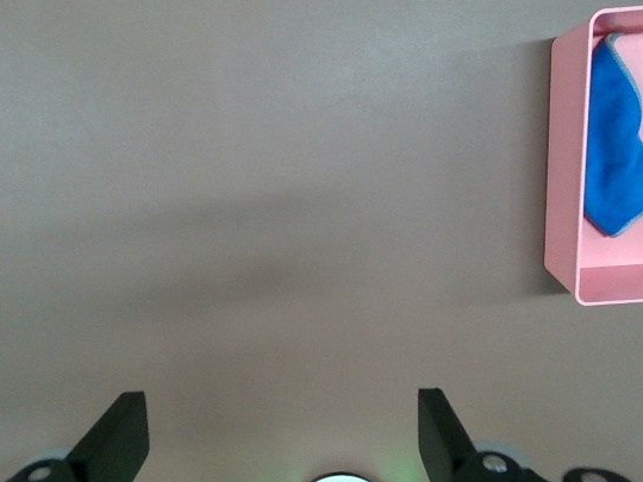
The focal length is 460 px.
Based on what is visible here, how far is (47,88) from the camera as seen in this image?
583mm

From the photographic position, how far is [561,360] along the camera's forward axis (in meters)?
0.67

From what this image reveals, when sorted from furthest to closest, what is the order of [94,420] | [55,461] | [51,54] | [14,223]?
[94,420]
[14,223]
[51,54]
[55,461]

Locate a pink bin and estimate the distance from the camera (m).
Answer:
[563, 180], 0.549 m

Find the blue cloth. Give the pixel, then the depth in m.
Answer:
(623, 157), 0.564 m

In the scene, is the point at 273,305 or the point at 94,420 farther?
the point at 94,420

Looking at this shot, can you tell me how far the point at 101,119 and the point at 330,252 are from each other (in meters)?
0.35

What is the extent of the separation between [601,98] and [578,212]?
0.15 m

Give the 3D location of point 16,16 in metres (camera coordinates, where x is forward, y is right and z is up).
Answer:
(0.561, -0.384, 0.283)

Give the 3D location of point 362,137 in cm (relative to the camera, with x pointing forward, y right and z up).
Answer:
(59.2, 5.3, 13.4)

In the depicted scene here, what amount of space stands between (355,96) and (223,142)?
0.18 meters

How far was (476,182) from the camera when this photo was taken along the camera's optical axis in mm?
605

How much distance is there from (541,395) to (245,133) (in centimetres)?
56.5

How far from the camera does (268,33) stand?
0.56 m

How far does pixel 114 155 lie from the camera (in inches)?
23.77

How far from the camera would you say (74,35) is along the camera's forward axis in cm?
56.6

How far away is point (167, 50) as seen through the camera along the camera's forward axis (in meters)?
0.57

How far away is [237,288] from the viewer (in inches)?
25.55

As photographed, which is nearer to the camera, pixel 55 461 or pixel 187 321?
pixel 55 461
